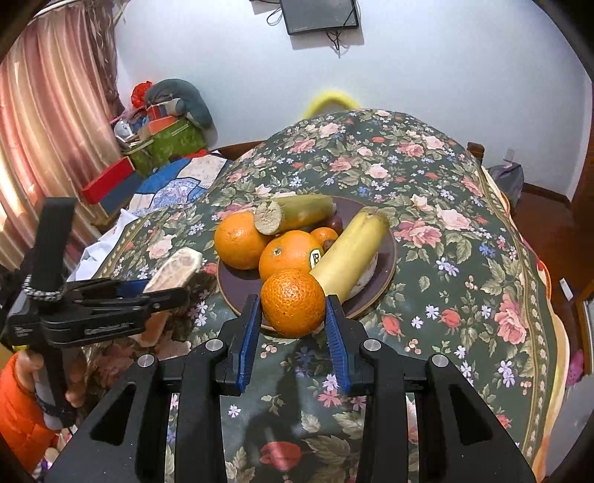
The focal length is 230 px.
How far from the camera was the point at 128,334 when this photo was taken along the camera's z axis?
4.86 inches

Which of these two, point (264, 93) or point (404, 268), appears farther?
point (264, 93)

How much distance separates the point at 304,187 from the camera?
38.1cm

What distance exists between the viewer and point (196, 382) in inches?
2.29

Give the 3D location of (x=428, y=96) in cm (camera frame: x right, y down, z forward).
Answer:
(80.5, -87.7, 94.3)

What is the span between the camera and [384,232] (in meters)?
0.18

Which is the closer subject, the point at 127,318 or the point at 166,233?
the point at 127,318

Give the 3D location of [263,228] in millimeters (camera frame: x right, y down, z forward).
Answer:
(-26, -17, 216)

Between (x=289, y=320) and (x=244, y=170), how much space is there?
0.48m

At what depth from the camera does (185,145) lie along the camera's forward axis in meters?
1.41

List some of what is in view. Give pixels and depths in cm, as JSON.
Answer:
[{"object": "plate", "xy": [385, 268], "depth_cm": 20.3}]

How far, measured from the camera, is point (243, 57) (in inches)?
42.04

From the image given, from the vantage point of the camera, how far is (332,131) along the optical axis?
1.615 feet

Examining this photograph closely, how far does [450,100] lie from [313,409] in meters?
1.55

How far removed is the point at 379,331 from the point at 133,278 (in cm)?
30.0

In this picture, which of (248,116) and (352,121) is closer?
(352,121)

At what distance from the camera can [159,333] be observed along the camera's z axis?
180mm

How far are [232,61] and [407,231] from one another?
154.4 cm
